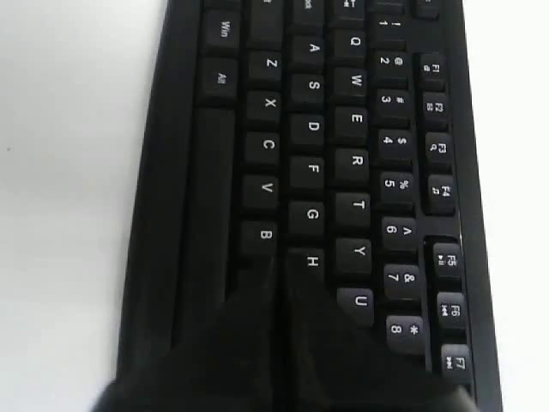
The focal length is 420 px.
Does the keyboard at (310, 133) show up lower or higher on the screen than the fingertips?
higher

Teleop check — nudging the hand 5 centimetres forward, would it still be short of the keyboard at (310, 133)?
yes

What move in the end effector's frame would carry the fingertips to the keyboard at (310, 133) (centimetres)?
right 1.5; up 3.3; forward 7.6

